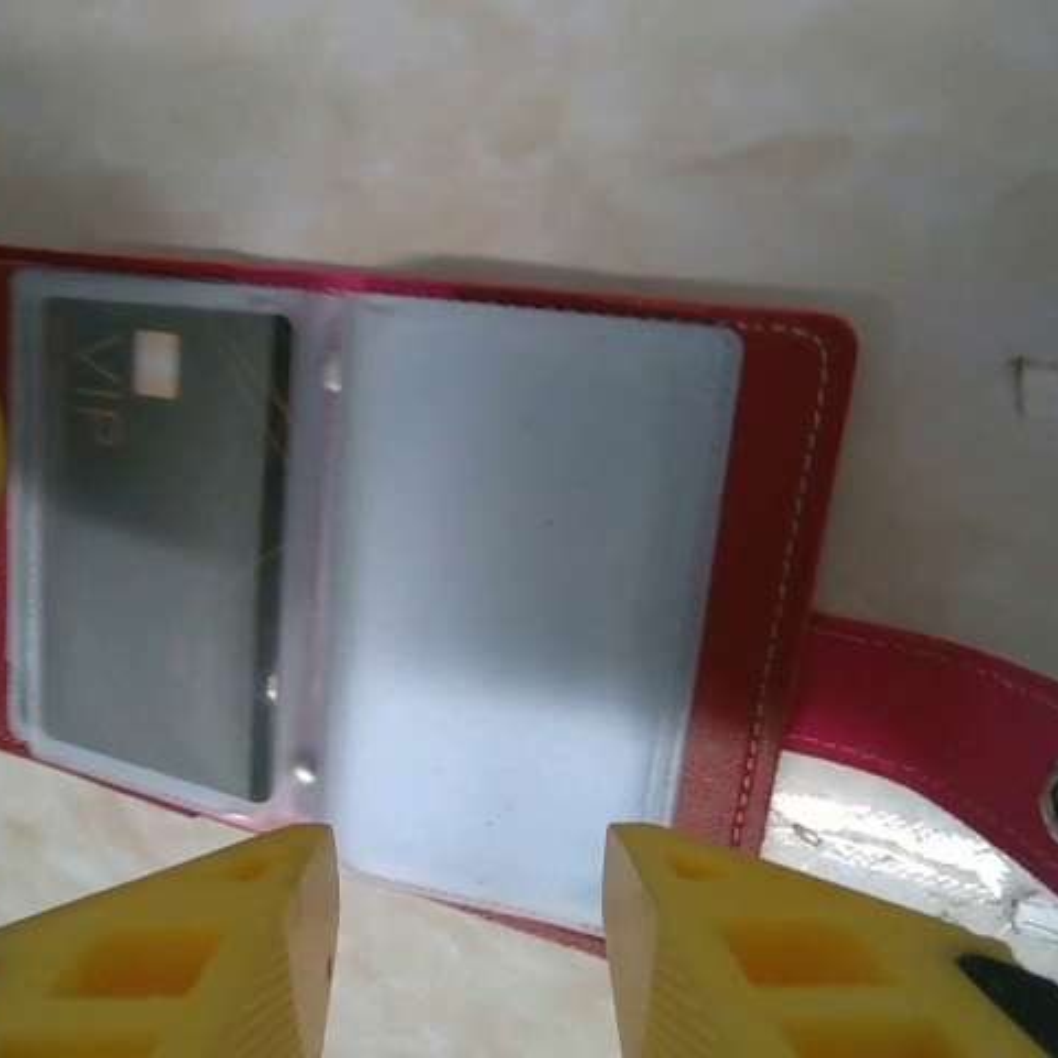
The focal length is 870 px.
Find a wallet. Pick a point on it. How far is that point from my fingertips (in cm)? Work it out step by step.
Where the fingertips would meet: pixel (471, 866), depth ≈ 9.3 cm
Wallet: pixel (433, 567), depth ≈ 14.2 cm
Forward = object depth − fingertip depth = 14.2 − 9.3 = 4.9 cm
Right of the fingertips ≈ -0.6 cm
Down from the fingertips ≈ -3.1 cm
Total distance = √(forward² + right² + down²) = √(4.9² + (-0.6)² + (-3.1)²) = 5.8 cm
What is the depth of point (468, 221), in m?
0.134
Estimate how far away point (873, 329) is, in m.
0.116
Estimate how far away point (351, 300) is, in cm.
14.3
